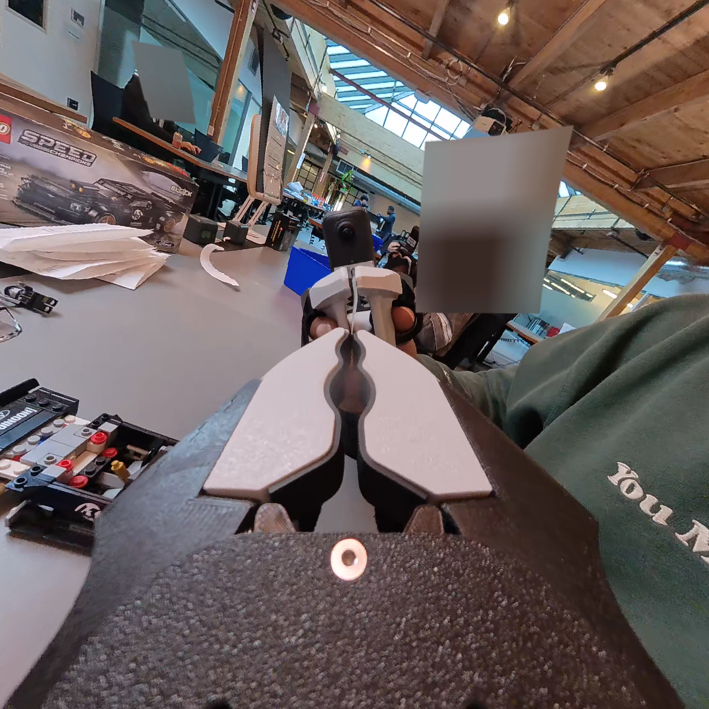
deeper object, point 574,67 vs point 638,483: Point 574,67
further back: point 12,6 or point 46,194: Point 12,6
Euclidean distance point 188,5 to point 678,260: 28.5 feet
